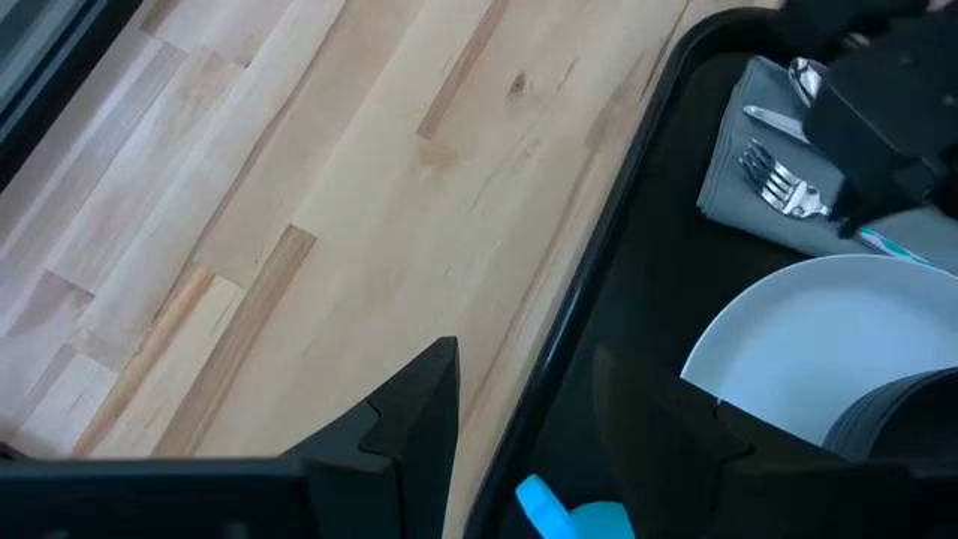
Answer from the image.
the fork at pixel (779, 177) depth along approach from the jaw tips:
24.4 cm.
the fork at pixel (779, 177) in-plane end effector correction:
Right: 19.6 cm, up: 0.6 cm.
